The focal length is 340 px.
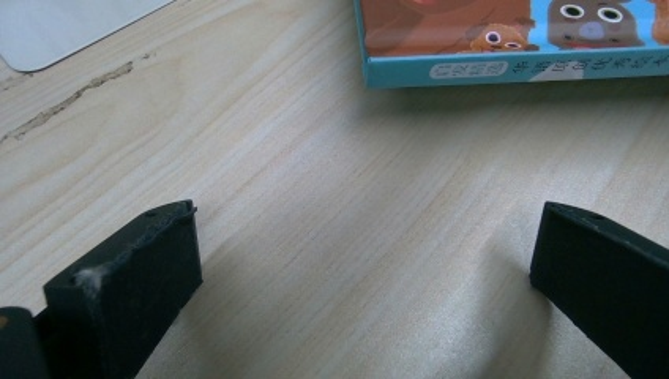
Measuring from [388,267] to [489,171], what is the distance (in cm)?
4.7

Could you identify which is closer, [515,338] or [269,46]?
[515,338]

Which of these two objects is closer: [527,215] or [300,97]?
[527,215]

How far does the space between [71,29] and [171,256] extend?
132 millimetres

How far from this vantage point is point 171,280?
71mm

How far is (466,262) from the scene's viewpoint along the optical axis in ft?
0.323

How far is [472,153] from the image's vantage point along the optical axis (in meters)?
0.115

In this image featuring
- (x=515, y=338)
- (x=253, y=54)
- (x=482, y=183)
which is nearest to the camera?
(x=515, y=338)

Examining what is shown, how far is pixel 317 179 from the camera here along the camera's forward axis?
4.35 inches

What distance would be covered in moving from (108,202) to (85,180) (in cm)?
1.2

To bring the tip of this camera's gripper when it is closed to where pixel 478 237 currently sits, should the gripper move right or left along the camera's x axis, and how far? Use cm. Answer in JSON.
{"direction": "right", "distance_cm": 3.3}

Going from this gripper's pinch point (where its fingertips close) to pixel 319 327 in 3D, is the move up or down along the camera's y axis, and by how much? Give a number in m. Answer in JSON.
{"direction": "down", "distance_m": 0.029}

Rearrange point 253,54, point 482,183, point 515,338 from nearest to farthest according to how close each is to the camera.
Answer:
point 515,338, point 482,183, point 253,54

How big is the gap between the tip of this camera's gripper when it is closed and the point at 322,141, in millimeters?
28

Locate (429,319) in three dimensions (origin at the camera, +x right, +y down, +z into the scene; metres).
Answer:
(0.026, 0.035, 0.091)

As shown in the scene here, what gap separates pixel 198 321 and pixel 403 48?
3.52 inches

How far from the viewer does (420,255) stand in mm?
99

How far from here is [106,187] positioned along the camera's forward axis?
10.9 centimetres

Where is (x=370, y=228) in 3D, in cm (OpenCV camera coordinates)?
(1.1, 1.1, 10.3)

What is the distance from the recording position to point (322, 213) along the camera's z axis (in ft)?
0.345

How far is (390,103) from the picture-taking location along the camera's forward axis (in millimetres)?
125

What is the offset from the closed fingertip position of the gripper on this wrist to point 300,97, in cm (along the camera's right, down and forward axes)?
(-2.2, -4.2, 1.3)

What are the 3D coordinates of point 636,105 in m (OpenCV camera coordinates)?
(0.111, -0.031, 0.124)

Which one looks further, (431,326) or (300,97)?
(300,97)

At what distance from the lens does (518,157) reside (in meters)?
0.114

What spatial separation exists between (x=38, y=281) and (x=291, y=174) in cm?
7.7

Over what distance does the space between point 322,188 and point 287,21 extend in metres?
0.081
